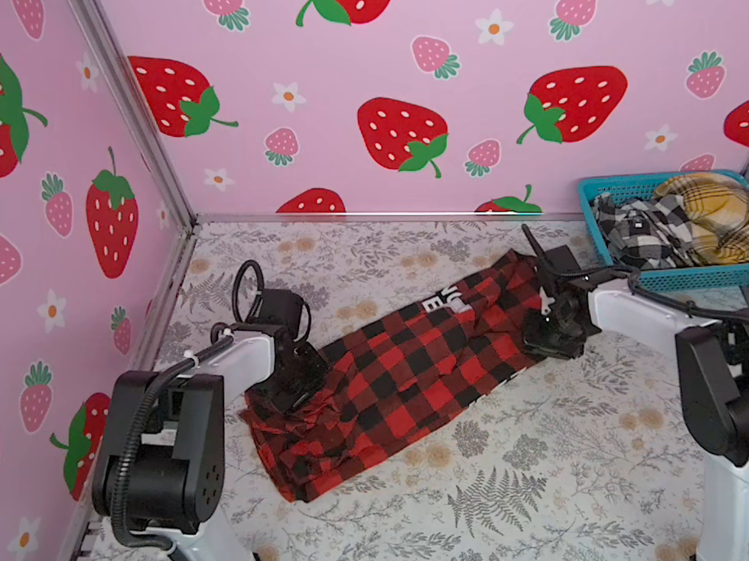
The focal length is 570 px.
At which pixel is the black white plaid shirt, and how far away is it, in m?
(655, 233), 1.079 m
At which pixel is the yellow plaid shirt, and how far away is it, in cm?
(724, 219), 109.0 cm
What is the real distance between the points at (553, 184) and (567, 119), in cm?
16.0
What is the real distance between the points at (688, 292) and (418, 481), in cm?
63.4
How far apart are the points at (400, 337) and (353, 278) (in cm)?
18.9
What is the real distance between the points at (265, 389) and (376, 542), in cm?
28.2
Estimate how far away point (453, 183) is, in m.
1.209
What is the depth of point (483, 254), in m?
1.176
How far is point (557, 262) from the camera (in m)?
0.842
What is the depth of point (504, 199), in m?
1.251
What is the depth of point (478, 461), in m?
0.896
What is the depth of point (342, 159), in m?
1.164
